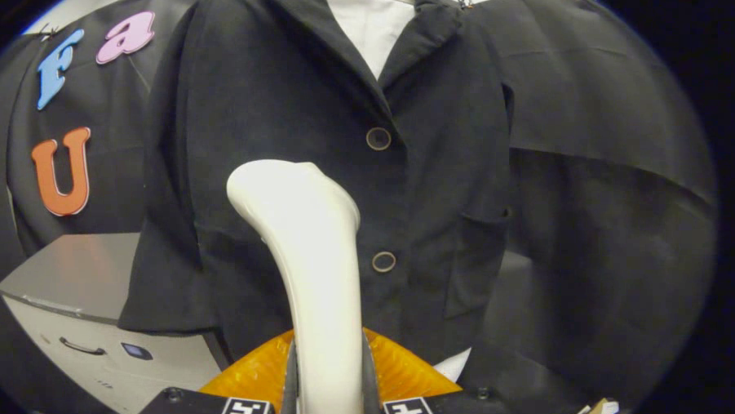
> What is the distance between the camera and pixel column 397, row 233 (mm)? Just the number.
232
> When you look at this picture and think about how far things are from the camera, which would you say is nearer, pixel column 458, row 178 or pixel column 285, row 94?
pixel column 285, row 94
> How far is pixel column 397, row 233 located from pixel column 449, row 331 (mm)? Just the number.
174
